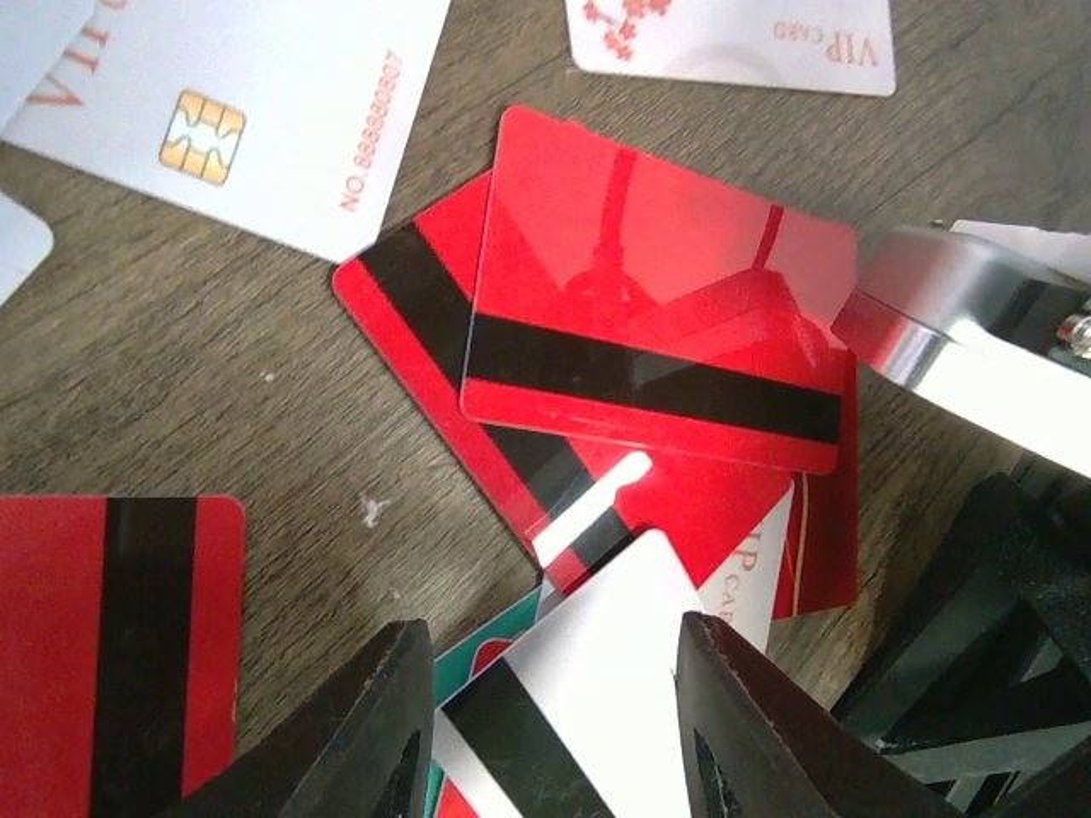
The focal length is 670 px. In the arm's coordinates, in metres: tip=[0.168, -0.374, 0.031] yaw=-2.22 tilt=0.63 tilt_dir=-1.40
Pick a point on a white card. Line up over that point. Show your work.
White card: pixel (606, 639)
Where the gripper would land: (503, 620)
Gap right in the image ≈ 0.019 m
Gap up in the image ≈ -0.005 m
Image right, in the arm's axes = (cos(yaw), sin(yaw)) = (cos(-2.22), sin(-2.22)) = (-0.605, -0.797)
Image up, in the arm's axes = (-sin(yaw), cos(yaw)) = (0.797, -0.605)
Move = gap right × image right + gap up × image up = 0.019 × (-0.605, -0.797) + (-0.005) × (0.797, -0.605) = (-0.015, -0.012) m
Target = tip + move = (0.168, -0.374) + (-0.015, -0.012) = (0.153, -0.386) m
Distance to move = √((-0.015)² + (-0.012)²) = 0.019 m
Lined up before moving (within 0.02 m)? 0.019 < 0.02, so yes
